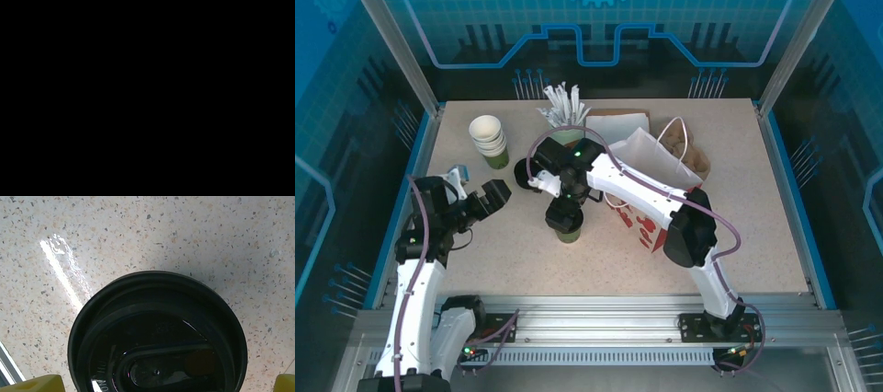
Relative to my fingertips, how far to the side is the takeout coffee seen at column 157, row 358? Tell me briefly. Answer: Maybe 0.5 centimetres to the left.
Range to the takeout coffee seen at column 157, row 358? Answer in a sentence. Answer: I'd say 10.1 centimetres.
